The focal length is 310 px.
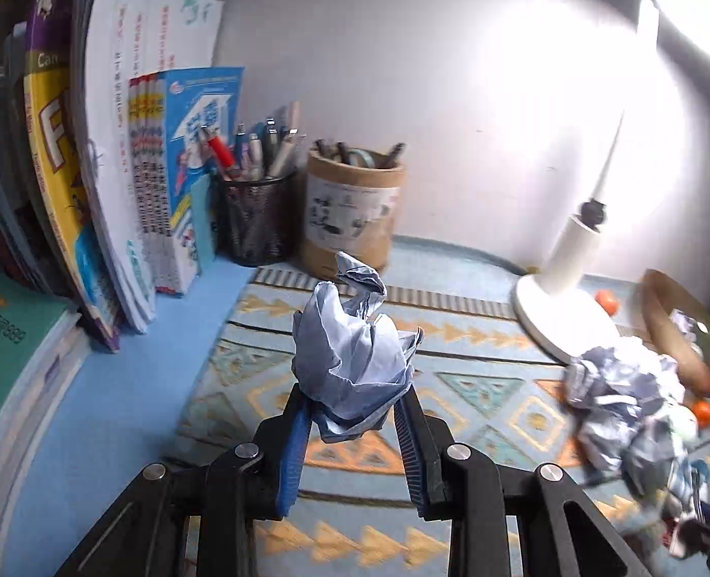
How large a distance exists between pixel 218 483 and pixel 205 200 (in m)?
0.29

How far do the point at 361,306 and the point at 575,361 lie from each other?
0.791 feet

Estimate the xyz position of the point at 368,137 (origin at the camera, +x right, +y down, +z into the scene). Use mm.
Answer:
(16, -169, 321)

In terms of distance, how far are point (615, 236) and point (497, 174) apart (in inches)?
8.93

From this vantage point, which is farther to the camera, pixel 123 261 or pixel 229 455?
pixel 123 261

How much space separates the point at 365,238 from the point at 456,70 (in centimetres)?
21.6

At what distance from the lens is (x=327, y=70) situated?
27.7cm

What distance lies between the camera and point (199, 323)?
0.838 feet

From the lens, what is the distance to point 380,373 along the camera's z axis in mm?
98

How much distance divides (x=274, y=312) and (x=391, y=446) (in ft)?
0.52

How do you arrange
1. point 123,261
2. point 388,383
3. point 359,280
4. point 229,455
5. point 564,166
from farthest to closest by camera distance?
point 564,166, point 123,261, point 359,280, point 388,383, point 229,455

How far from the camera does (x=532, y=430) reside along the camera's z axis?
0.672ft

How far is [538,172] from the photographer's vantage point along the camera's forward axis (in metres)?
0.32

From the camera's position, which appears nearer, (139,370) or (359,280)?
(359,280)

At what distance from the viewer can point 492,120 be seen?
0.29m

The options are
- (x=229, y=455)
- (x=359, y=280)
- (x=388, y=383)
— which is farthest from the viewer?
(x=359, y=280)

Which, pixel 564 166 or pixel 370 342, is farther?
pixel 564 166

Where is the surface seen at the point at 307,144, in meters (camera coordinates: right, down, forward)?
(-0.052, -0.162, 0.323)

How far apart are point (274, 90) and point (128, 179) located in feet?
0.61

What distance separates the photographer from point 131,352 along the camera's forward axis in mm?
217

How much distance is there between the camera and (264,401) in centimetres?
20.6

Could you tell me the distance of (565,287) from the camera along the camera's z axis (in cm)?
31.4

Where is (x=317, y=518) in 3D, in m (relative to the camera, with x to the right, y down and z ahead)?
(-0.021, 0.133, 0.146)
